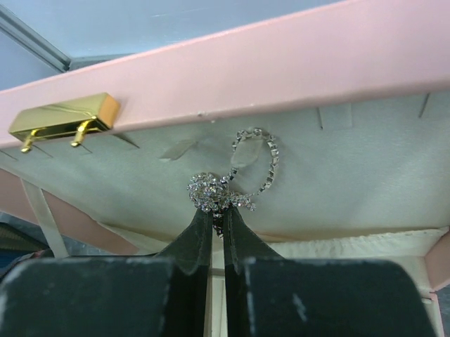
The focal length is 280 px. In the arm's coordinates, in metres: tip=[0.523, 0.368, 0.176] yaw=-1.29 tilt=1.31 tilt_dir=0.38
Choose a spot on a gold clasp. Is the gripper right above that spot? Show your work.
Gold clasp: at (65, 117)
Where the gripper would land: (220, 207)
Offset right in the image ~ -0.017 m
Offset up in the image ~ 0.008 m
Image right, in the arm's axes = (cos(yaw), sin(yaw)) = (cos(-1.29), sin(-1.29)) = (0.277, -0.961)
Image up, in the arm's axes = (-sin(yaw), cos(yaw)) = (0.961, 0.277)
Move = offset right * image right + offset up * image up = -0.017 * (0.277, -0.961) + 0.008 * (0.961, 0.277) = (0.003, 0.019) m
New position = tip + move = (0.523, 0.368) + (0.003, 0.019) = (0.526, 0.387) m
Distance to move = sqrt(0.003**2 + 0.019**2) = 0.019 m
Lined up (within 0.02 m)? 0.019 < 0.02, so yes
